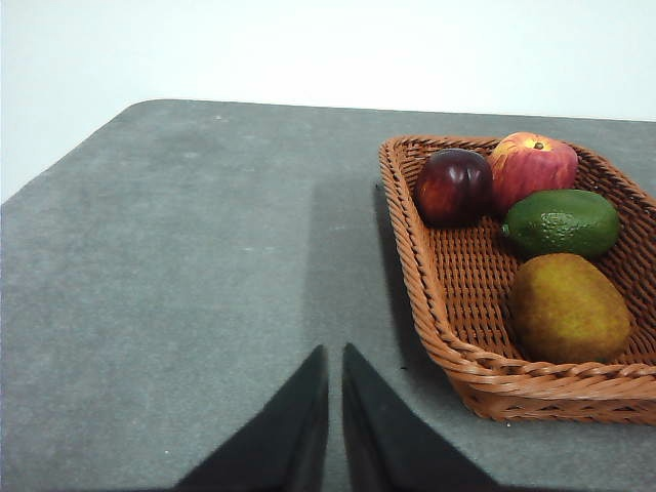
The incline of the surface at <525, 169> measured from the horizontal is 59 degrees.
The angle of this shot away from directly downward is 57 degrees.
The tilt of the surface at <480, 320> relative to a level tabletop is 1 degree.
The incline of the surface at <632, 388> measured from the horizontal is 49 degrees.
